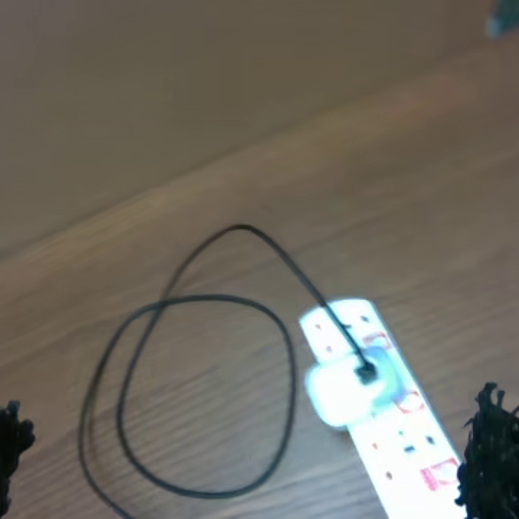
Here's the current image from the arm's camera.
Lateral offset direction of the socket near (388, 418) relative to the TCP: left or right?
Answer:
right
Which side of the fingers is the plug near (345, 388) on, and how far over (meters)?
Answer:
right by 0.074 meters
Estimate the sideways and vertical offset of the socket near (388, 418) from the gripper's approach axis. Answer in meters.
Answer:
right by 0.110 meters, down by 0.195 meters
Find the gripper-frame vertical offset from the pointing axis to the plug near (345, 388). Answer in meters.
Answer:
down by 0.167 meters
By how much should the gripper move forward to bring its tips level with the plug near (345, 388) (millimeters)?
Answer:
211 millimeters
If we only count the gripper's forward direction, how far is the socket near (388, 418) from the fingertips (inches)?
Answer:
8.2 inches
